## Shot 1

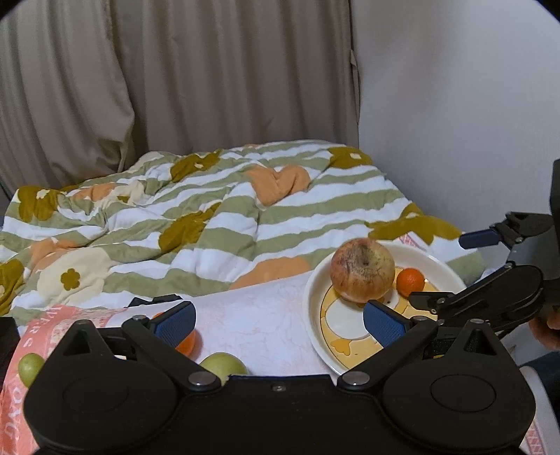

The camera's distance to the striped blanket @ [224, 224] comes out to 65cm.
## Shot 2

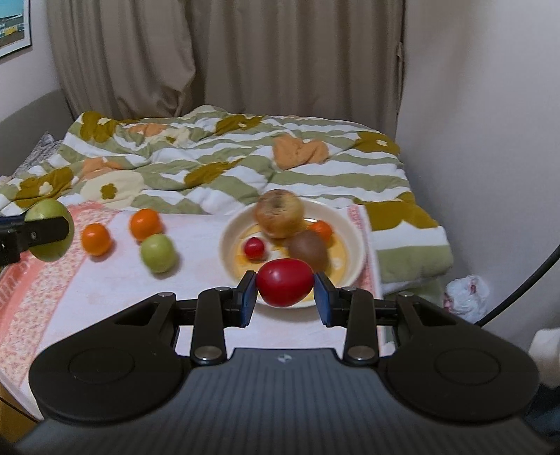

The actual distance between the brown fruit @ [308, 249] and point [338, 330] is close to 11cm.
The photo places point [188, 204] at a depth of 69cm.
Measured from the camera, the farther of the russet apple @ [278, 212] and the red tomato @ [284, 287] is the russet apple.
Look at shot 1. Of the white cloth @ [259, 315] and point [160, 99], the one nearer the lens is the white cloth @ [259, 315].
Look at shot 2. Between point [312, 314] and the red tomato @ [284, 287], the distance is 19cm.
